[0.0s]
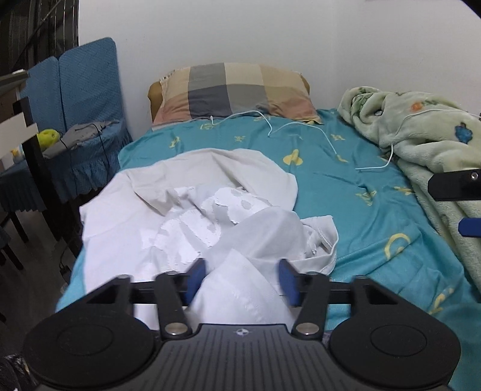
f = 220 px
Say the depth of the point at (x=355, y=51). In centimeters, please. 94.4 centimeters
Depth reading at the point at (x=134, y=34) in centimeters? 83.7 centimeters
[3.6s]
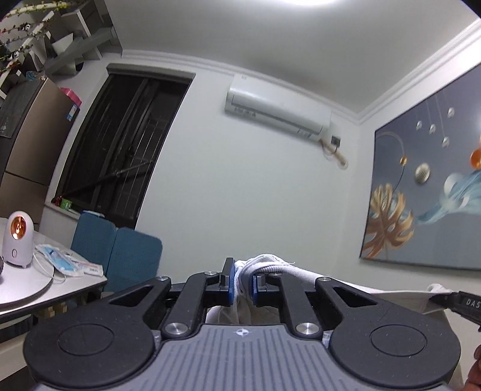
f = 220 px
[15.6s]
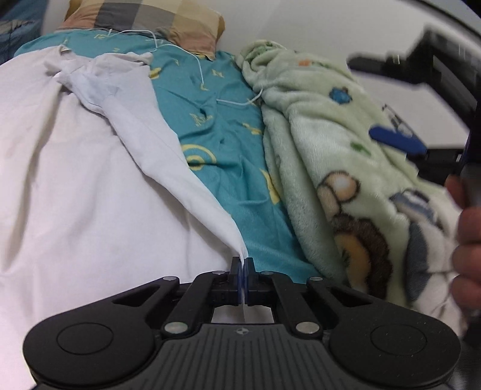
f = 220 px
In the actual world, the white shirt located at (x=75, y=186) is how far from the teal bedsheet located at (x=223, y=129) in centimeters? 31.9 centimeters
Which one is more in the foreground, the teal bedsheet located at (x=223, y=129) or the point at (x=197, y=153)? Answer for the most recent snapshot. the point at (x=197, y=153)
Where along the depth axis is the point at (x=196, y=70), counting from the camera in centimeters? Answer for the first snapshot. 90.4 centimeters
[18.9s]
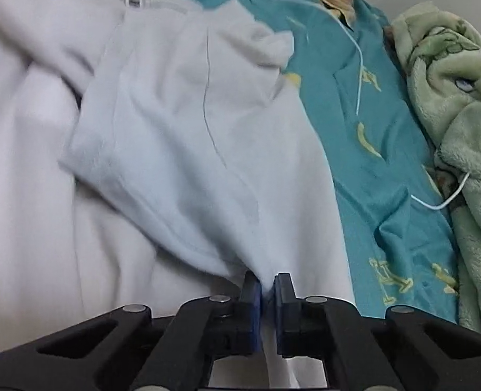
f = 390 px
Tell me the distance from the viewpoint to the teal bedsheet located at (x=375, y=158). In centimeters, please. 41.7 centimeters
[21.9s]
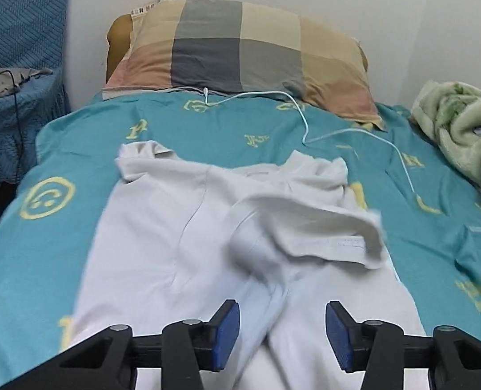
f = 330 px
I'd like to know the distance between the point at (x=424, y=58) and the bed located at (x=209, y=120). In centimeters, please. 103.0 centimeters
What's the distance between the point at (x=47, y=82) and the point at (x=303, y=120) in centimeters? 74.8 centimeters
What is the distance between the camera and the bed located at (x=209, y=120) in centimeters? 62.6 centimeters
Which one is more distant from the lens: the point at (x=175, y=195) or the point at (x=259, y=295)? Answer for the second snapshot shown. the point at (x=175, y=195)
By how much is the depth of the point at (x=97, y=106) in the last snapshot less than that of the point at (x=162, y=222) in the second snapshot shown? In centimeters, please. 93.3 centimeters
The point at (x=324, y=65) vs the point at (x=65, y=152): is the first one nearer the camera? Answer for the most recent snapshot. nope
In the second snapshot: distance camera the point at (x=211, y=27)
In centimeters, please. 128.1 centimeters
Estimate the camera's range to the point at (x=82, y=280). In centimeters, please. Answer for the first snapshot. 24.8 centimeters
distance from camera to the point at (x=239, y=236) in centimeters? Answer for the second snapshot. 161.6 centimeters
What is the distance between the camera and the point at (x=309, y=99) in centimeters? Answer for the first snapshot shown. 96.5 centimeters
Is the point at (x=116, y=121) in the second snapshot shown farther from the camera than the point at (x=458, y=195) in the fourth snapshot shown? yep
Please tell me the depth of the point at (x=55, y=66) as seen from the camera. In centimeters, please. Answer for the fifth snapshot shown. 96.3 centimeters
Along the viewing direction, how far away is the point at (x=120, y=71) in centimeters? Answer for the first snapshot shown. 94.3 centimeters
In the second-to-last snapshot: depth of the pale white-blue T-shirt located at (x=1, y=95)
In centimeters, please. 16.0 centimeters
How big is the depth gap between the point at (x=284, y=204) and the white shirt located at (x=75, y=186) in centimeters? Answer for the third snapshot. 20.8 centimeters
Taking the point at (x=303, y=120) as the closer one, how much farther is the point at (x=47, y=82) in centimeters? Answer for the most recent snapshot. 15.0 centimeters
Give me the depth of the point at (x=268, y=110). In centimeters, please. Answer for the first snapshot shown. 88.0 centimeters
